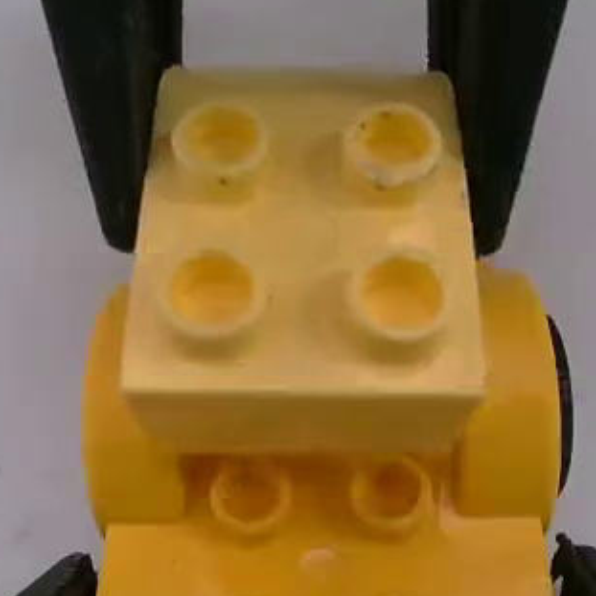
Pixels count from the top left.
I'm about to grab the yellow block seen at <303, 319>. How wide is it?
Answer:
~3.1 cm
